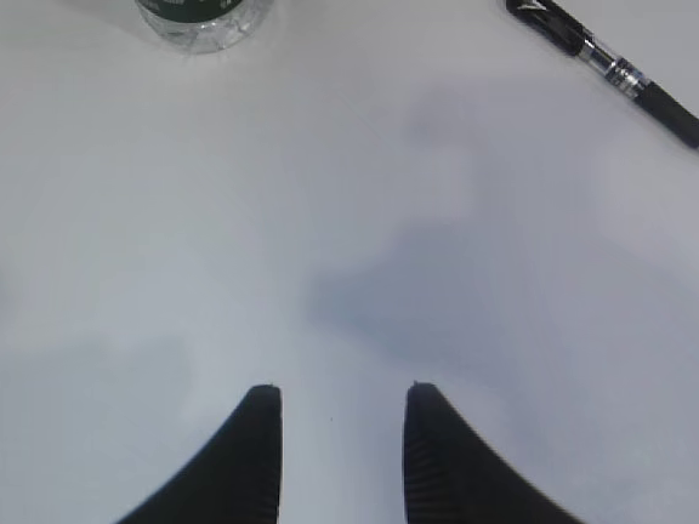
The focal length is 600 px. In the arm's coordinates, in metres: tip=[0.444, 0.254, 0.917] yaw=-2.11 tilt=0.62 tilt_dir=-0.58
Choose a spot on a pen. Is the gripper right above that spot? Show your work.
Pen: at (618, 73)
Where the gripper would land: (330, 427)
Offset right in the image: about 0.139 m
Offset up in the image: about 0.169 m
Image right, in the arm's axes = (cos(yaw), sin(yaw)) = (cos(-2.11), sin(-2.11)) = (-0.513, -0.858)
Image up, in the arm's axes = (-sin(yaw), cos(yaw)) = (0.858, -0.513)
Move = offset right * image right + offset up * image up = 0.139 * (-0.513, -0.858) + 0.169 * (0.858, -0.513) = (0.074, -0.206) m
Goal = tip + move = (0.444, 0.254) + (0.074, -0.206) = (0.518, 0.048) m
Distance to move = sqrt(0.074^2 + (-0.206)^2) = 0.219 m
Lined up (within 0.02 m)? 0.219 >= 0.02, so no
